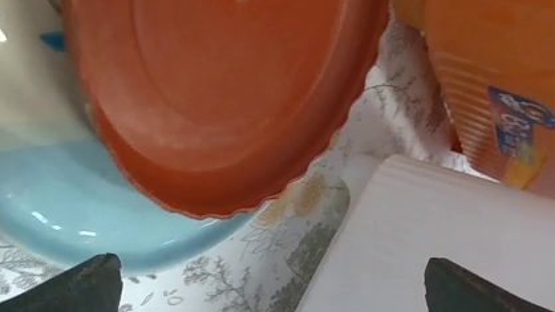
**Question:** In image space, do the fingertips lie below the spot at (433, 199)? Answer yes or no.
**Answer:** Yes

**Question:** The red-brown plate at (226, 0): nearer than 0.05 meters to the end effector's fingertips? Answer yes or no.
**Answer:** No

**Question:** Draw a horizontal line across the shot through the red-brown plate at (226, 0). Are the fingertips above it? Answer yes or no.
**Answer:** No

